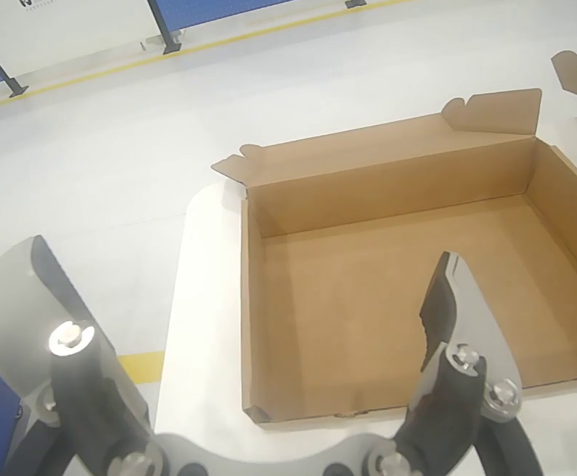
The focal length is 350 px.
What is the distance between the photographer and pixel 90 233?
1.633m

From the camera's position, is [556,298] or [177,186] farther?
[177,186]

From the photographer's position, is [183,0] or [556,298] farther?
[183,0]

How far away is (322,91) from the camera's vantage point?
206.5cm

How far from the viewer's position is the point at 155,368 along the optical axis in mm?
1154

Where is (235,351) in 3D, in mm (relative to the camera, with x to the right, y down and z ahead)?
(-52, 111, 335)

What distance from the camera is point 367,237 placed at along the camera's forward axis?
39.3cm

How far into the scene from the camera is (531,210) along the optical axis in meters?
0.379

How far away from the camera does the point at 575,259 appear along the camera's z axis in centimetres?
33.1

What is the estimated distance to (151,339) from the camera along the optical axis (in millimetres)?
1224

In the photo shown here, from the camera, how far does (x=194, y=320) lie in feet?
1.190

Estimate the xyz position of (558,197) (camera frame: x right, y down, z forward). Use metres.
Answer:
(0.266, -0.040, 0.344)

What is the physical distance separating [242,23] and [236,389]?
3.342 meters

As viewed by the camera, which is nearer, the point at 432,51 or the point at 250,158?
the point at 250,158

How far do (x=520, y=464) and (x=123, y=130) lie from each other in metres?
2.536

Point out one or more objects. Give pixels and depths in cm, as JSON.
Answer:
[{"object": "open brown cardboard box", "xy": [401, 176], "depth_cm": 37.9}]

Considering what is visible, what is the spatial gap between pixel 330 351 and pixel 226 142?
1.747 m

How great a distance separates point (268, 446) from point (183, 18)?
3380 mm
